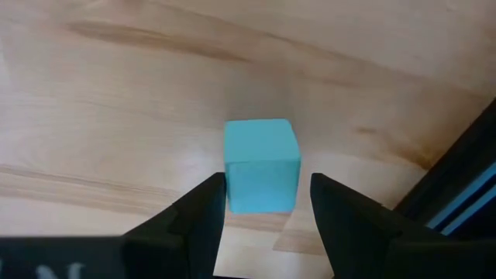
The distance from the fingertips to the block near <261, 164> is 2.0 cm.
